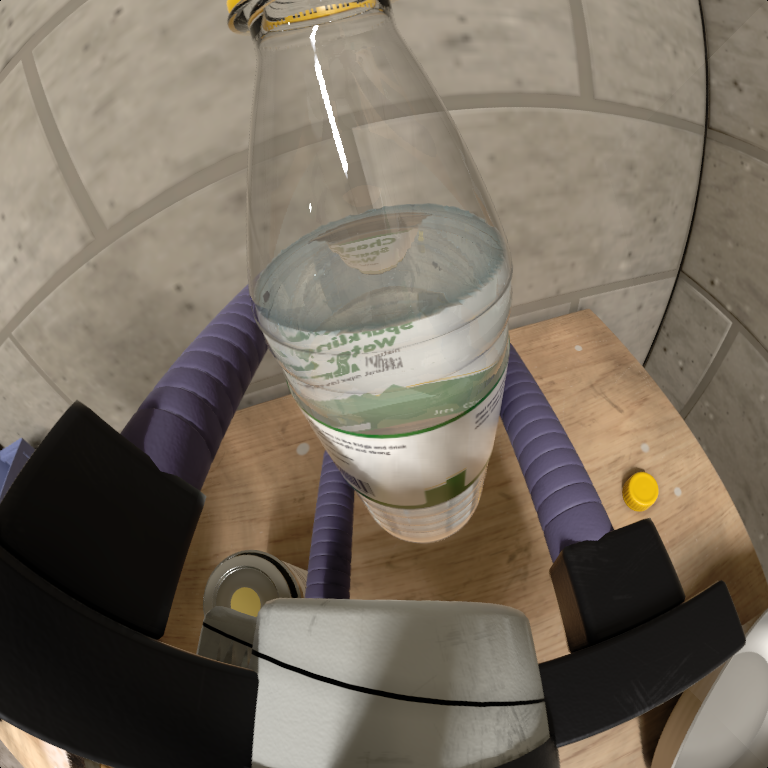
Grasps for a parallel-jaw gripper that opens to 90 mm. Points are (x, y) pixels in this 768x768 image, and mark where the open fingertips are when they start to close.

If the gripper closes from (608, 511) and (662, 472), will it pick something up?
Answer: Yes

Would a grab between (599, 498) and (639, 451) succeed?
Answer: No

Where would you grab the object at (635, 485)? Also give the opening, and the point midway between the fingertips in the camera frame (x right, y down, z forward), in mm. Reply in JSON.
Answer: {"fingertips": [[620, 470], [655, 516]], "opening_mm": 52, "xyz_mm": [207, 89, 200]}

